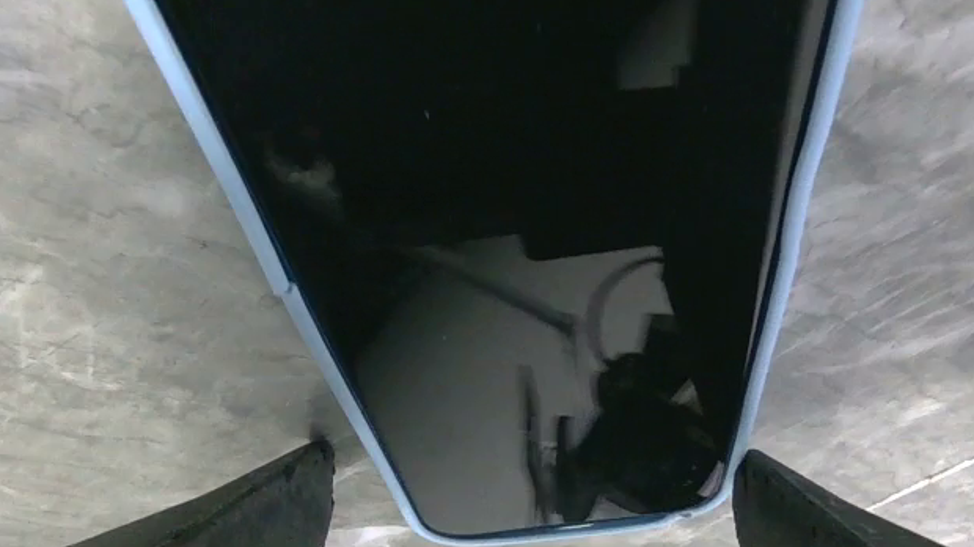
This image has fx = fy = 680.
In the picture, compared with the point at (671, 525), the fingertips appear higher.
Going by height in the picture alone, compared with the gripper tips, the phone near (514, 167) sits higher.
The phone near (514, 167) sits 74 millimetres from the gripper's fingertips.
